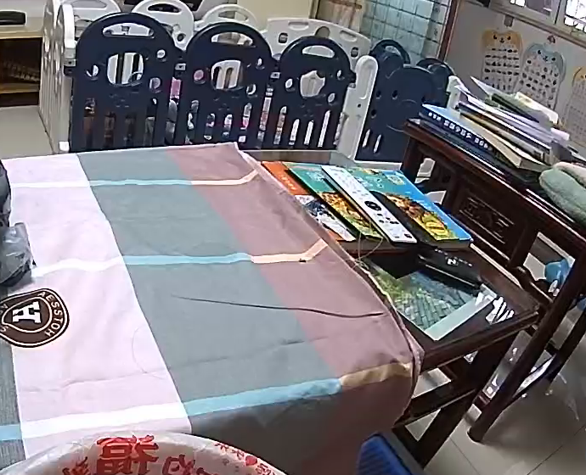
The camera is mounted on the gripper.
**For the surface at [419, 328] and the surface at [270, 321], whose distance to the camera is larger? Format: JSON**
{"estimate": "surface at [419, 328]"}

**How far away from the viewer does the surface at [228, 10] sit in centimetres? Format: JSON**
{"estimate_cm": 257.0}

**What's the distance from my viewpoint to the surface at [366, 173] in centimetres? Format: JSON**
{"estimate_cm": 92.9}

**what is distance of the surface at [310, 191] to the camera
In centimetres, please. Format: JSON**
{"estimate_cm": 79.3}

**Judge whether the surface at [49, 206] lies more than 30 cm away from the camera. Format: JSON**
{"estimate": true}

